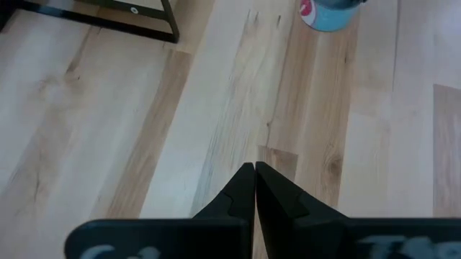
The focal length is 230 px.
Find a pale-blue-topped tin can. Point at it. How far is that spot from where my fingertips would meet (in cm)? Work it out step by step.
Where the fingertips would meet: at (254, 172), depth ≈ 11.0 cm
Pale-blue-topped tin can: at (327, 14), depth ≈ 25.4 cm
Forward = object depth - fingertip depth = 25.4 - 11.0 = 14.4 cm
Right of the fingertips ≈ 9.4 cm
Down from the fingertips ≈ -14.8 cm
Total distance = √(forward² + right² + down²) = √(14.4² + 9.4² + (-14.8)²) = 22.7 cm
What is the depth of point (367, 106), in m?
0.246
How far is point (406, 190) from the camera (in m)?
0.221
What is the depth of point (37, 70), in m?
0.254
